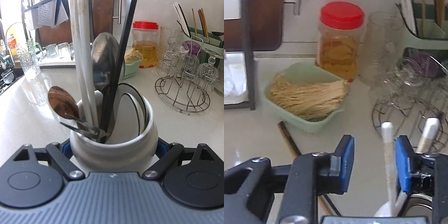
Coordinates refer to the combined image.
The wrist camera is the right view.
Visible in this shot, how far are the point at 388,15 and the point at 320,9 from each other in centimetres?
15.5

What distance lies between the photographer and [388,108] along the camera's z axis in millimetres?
580

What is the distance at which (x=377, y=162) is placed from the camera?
1.591 feet

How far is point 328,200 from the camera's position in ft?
1.38

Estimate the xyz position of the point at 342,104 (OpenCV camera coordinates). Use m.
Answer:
(0.011, -0.013, 0.481)

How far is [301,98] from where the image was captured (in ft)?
1.61

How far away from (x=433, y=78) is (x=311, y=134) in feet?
0.84

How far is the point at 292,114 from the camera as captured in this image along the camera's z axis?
45.5 cm

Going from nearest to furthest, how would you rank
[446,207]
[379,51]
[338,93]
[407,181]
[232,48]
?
[446,207] → [407,181] → [338,93] → [232,48] → [379,51]

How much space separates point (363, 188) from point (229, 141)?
0.25 metres

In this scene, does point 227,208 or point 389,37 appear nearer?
point 227,208

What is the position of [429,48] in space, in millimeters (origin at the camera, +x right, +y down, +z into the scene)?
(204, -137, 558)

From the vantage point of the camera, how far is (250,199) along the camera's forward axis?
7.7 cm

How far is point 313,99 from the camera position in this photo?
1.587 feet

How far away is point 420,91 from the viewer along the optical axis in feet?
1.71

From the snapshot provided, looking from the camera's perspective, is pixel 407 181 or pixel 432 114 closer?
pixel 407 181

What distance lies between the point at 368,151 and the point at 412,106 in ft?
0.54
